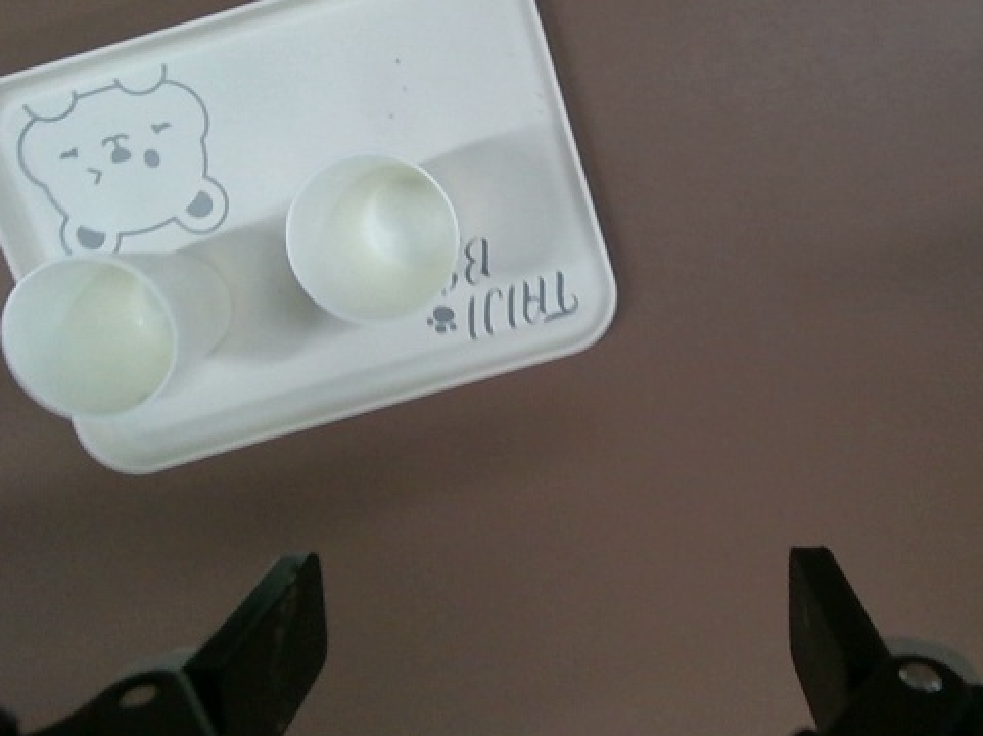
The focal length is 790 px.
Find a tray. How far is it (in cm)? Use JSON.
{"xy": [442, 52], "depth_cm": 41.5}
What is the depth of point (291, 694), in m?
0.133
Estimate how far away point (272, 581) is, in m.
0.135
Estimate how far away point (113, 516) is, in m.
0.450
